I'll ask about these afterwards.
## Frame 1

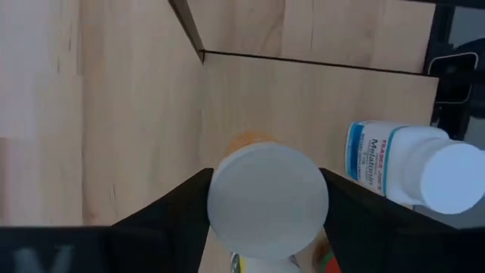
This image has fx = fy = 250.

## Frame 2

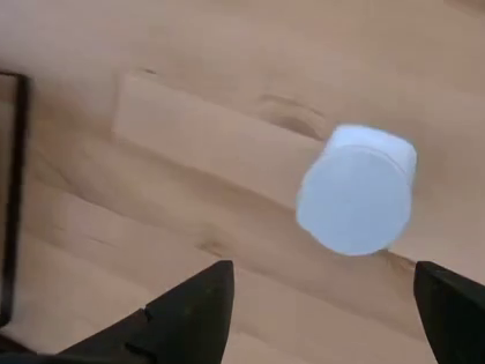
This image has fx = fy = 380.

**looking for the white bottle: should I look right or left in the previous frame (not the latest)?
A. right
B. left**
A

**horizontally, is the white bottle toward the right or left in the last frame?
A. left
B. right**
B

